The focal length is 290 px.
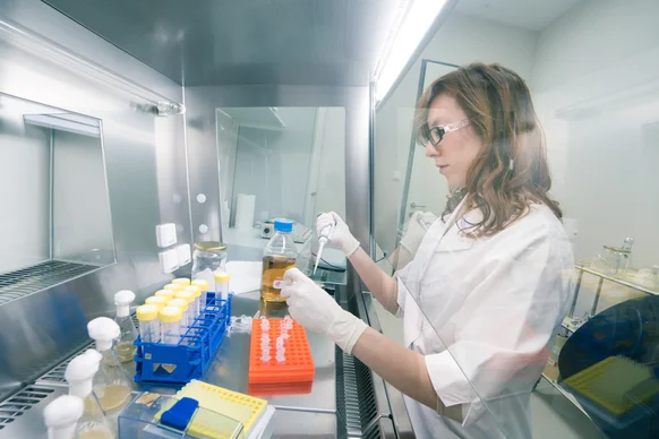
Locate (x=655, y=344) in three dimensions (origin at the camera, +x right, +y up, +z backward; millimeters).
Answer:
(299, -115, -273)

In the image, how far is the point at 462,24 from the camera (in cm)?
57

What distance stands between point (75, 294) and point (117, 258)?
18cm

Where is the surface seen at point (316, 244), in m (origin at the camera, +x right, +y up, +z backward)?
(-0.07, -0.13, -1.49)

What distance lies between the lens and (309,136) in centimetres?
147

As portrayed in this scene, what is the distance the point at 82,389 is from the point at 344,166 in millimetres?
1152

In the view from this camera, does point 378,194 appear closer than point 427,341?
No

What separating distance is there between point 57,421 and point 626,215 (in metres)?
0.70

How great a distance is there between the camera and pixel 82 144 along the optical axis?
2.79 feet

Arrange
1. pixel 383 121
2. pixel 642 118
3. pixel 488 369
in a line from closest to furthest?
pixel 642 118, pixel 488 369, pixel 383 121

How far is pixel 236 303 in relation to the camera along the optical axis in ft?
4.00

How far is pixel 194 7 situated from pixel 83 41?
359mm

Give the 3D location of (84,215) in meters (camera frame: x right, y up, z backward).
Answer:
(-0.74, 0.01, -0.87)

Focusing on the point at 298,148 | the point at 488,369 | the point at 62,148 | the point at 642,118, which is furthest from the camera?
the point at 298,148

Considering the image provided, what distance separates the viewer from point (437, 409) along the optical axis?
684 millimetres

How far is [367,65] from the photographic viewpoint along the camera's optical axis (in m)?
1.10

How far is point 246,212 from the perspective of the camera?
4.95 feet

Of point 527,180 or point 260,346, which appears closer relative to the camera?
point 527,180

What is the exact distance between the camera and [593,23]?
30 cm

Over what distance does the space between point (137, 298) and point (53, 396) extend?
0.41m

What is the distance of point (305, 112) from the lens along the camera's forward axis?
1.36 m

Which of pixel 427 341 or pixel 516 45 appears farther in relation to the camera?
pixel 427 341

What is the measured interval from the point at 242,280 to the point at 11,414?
806 mm
